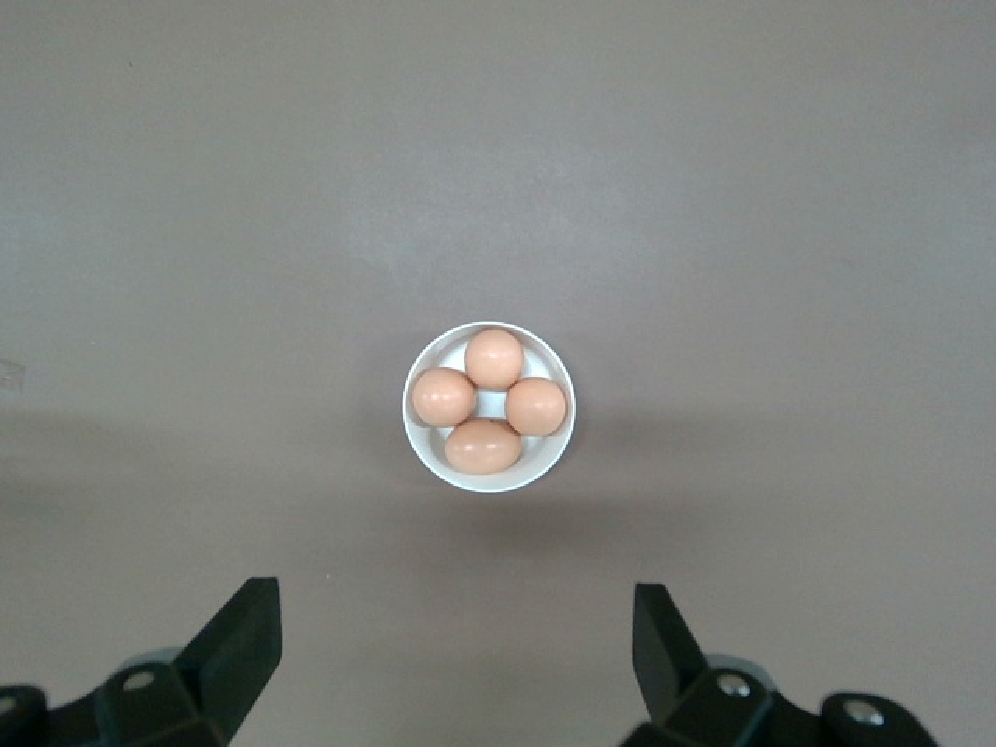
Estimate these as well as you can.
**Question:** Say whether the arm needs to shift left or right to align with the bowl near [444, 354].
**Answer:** left

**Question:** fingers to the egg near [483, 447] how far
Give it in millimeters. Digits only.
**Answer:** 258

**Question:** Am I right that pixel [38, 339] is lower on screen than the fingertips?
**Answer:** no

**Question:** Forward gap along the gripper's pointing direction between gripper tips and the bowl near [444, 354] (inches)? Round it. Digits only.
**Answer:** 11

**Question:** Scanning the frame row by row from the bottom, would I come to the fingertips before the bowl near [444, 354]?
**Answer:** yes

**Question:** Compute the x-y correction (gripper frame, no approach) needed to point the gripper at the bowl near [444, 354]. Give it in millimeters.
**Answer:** left by 28 / up by 44

